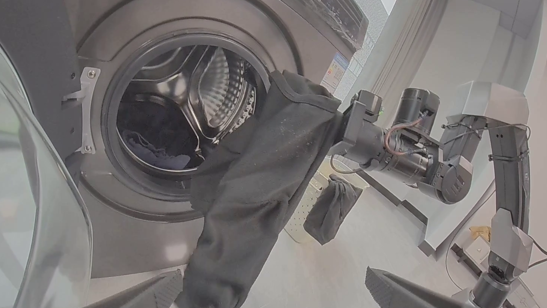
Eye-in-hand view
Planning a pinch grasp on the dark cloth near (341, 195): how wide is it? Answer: 12.9 centimeters.
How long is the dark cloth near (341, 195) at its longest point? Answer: 26.4 centimeters.
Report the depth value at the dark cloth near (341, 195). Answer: 70.1 centimeters.
